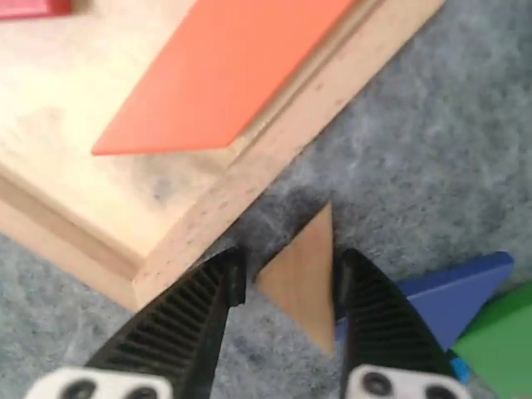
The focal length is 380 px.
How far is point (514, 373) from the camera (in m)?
0.127
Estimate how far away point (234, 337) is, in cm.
13.5
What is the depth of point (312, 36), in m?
0.084
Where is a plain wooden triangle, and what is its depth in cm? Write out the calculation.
Pixel: (300, 279)
Opposite edges: (256, 281), (332, 280)
Span in pixels = √((332 - 256)² + (281 - 280)²) = 76 px
Real span ≈ 2.4 cm
Depth = focal length × real span / span in pixels = 380 × 2.4 / 76 = 12.0 cm
